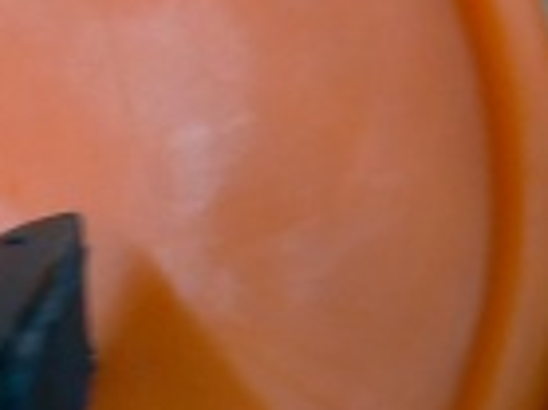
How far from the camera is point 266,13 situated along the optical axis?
101mm

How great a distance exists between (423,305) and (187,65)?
0.128 feet

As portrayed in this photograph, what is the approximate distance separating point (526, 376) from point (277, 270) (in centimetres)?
2.7

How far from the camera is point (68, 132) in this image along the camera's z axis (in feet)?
0.328

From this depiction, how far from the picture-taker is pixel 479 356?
8.3 centimetres

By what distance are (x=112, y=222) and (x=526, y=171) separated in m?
0.045

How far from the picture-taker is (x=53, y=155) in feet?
0.326

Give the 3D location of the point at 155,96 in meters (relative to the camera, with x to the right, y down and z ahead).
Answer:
(-0.014, -0.013, 0.100)

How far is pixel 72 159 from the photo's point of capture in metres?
0.099

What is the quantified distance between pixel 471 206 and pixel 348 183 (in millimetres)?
13

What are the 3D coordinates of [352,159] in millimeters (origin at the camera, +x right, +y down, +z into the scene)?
(9, -5, 94)

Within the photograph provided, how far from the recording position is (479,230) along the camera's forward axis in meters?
0.090

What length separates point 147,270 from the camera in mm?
94

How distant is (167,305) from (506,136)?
0.040 m

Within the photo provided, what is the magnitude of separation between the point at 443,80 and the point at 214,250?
0.102 feet

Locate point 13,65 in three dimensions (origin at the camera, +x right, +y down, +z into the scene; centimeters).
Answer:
(-3.2, -1.7, 10.5)

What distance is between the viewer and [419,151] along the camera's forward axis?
0.093 metres

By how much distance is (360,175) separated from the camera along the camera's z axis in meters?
0.094
